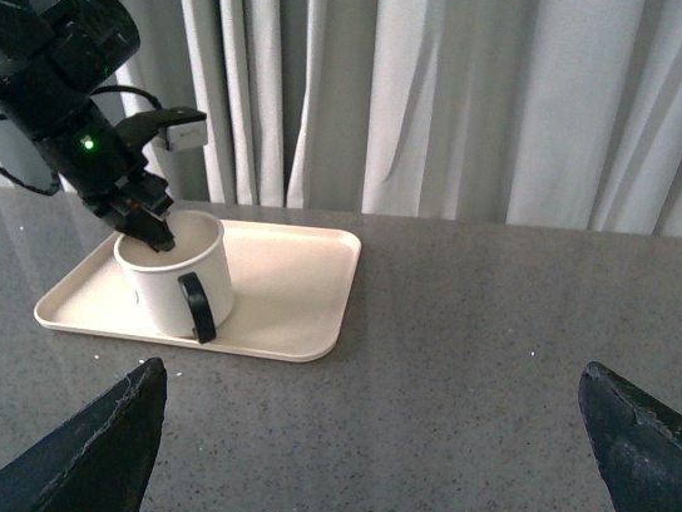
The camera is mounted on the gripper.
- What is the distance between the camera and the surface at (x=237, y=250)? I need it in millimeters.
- About 598 mm.
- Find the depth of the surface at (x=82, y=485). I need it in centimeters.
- About 6.9 cm.
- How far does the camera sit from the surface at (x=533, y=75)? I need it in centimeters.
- About 55.4 cm.
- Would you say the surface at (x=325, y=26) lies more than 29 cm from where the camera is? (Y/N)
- Y.
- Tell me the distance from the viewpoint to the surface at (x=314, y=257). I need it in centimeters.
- About 58.5 cm.
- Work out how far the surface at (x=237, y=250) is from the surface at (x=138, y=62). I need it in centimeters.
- About 26.8 cm.
